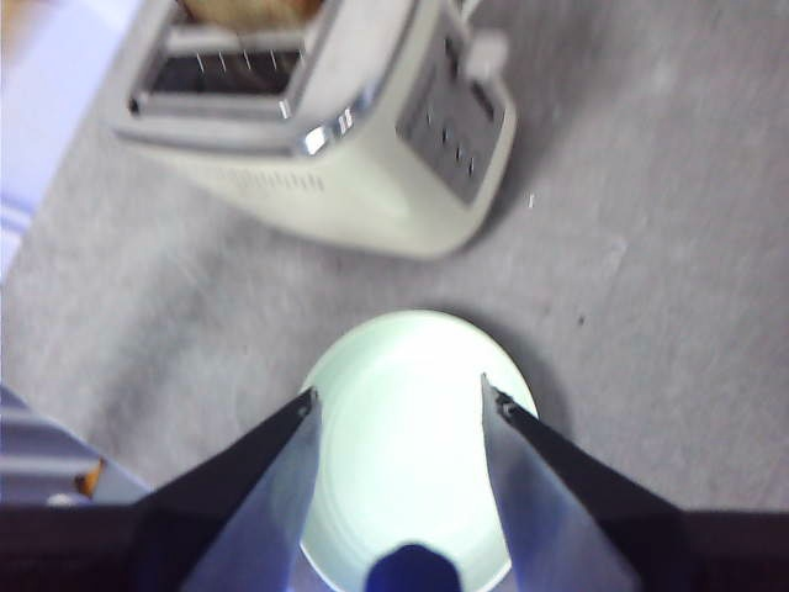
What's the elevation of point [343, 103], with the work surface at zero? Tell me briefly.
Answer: Measured up from the work surface, point [343, 103] is at 17.8cm.
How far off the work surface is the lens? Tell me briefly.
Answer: The lens's height over the work surface is 37.2cm.
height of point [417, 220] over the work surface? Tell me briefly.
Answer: Point [417, 220] is 7.6cm above the work surface.
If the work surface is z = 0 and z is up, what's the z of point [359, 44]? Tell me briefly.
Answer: Relative to the work surface, the height of point [359, 44] is 17.8cm.
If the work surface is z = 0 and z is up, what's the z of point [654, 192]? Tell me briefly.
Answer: Measured up from the work surface, point [654, 192] is at 0.0cm.
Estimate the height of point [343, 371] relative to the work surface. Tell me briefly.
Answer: Relative to the work surface, the height of point [343, 371] is 2.1cm.
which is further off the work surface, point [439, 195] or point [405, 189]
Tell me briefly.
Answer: Of point [439, 195] and point [405, 189], point [405, 189] is higher.
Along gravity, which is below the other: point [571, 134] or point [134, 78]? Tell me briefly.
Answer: Of point [571, 134] and point [134, 78], point [571, 134] is lower.
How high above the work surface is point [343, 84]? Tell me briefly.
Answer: Point [343, 84] is 17.8cm above the work surface.
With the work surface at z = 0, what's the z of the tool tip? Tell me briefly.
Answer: The fingertips are 25.4cm off the work surface.
